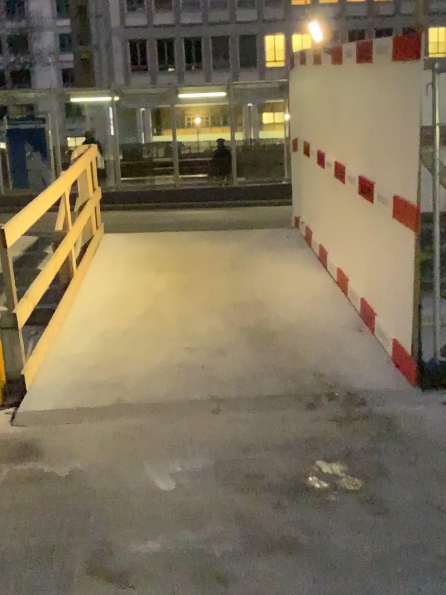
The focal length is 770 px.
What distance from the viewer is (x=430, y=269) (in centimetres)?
479

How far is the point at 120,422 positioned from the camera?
14.2ft

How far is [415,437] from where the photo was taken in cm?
395

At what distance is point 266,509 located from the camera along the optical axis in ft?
10.6

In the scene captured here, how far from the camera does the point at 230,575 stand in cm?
275

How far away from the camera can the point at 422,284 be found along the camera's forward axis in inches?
190

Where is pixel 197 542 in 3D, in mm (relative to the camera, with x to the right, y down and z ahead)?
(-100, 958, 2994)

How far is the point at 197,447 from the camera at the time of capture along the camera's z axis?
12.9ft

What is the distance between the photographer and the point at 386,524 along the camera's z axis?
306 cm

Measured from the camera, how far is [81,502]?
3.37 meters

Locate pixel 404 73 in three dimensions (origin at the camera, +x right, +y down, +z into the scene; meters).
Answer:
(1.09, -1.34, 4.62)
